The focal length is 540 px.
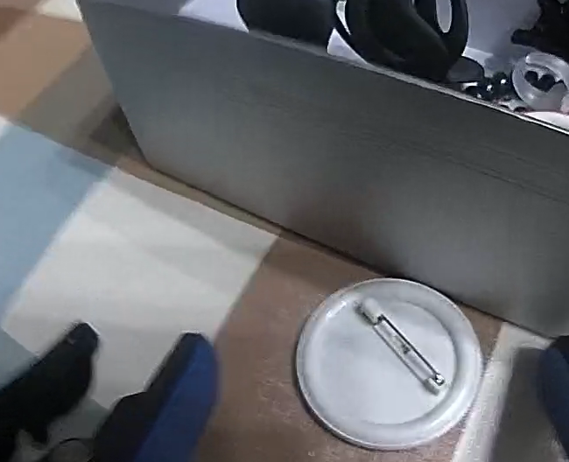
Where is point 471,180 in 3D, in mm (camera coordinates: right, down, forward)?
(33, -9, 91)

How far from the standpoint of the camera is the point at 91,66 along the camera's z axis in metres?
0.207

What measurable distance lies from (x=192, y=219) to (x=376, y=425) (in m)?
0.078

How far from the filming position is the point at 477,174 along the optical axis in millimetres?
89

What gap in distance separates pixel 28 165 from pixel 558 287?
0.173m

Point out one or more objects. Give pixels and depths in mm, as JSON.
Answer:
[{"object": "grey box", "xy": [544, 234], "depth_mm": 91}, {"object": "white round pin badge", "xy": [390, 360], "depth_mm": 121}]

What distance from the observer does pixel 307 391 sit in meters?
0.119

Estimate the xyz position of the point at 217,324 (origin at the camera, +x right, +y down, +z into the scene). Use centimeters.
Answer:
(-1.7, 2.4, 13.6)

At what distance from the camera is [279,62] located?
0.096 m

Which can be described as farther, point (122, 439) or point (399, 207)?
point (399, 207)

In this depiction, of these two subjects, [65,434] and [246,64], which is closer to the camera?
[246,64]

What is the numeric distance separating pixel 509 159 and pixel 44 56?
0.695ft

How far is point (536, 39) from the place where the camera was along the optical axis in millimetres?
142

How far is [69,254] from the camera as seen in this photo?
0.509ft

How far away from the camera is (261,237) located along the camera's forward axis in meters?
0.148

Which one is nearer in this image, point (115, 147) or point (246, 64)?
point (246, 64)

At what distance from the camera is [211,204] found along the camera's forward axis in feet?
0.516

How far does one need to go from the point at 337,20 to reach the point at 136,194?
79 millimetres
